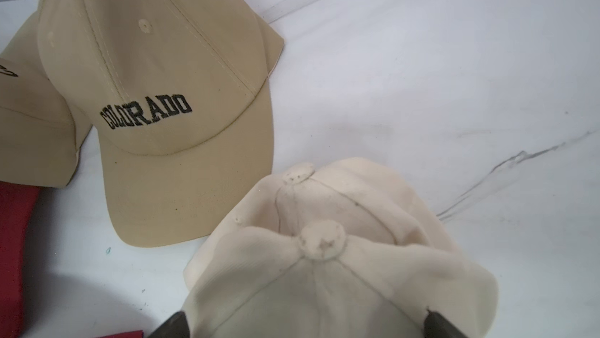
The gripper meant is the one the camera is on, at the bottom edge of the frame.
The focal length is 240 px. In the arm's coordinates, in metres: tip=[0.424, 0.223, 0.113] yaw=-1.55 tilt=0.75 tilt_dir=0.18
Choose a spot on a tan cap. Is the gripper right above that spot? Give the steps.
Tan cap: at (161, 56)
Where the gripper would land: (324, 297)
Offset right in the image ≈ -0.110 m
Offset up in the image ≈ 0.154 m
Image right, in the arm's axes = (cos(yaw), sin(yaw)) = (cos(-1.55), sin(-1.55)) = (0.021, -1.000)
Image up, in the arm's axes = (-sin(yaw), cos(yaw)) = (1.000, 0.021)
Move = offset right × image right + offset up × image up = -0.110 × (0.021, -1.000) + 0.154 × (1.000, 0.021) = (0.152, 0.113) m
Goal = tip + move = (0.424, 0.223) + (0.152, 0.113) = (0.576, 0.336) m
Length of the move = √(0.152² + 0.113²) = 0.189 m
Lined up (within 0.02 m)? 0.189 ≥ 0.02, so no
